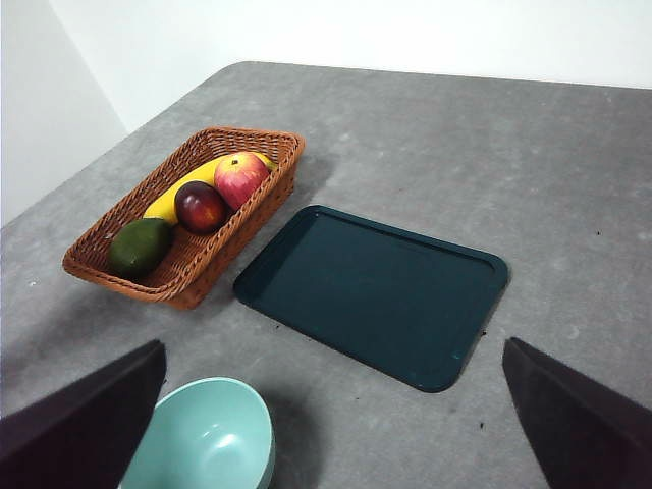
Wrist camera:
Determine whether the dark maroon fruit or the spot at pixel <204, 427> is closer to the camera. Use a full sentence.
Between the dark maroon fruit and the spot at pixel <204, 427>, the lens is nearest to the spot at pixel <204, 427>.
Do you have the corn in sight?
no
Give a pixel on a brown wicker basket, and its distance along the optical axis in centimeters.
<267, 143>, 66 centimetres
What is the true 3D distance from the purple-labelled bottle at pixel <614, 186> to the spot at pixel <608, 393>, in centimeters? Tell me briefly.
I don't see a purple-labelled bottle.
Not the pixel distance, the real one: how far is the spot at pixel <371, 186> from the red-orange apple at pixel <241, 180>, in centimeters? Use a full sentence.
The direct distance between the spot at pixel <371, 186> and the red-orange apple at pixel <241, 180> works out to 17 centimetres.
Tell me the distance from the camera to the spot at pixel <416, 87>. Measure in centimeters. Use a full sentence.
From the viewpoint of this photo, the spot at pixel <416, 87> is 78 centimetres away.
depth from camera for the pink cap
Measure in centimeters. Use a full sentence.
I can't tell, because I don't see any pink cap.
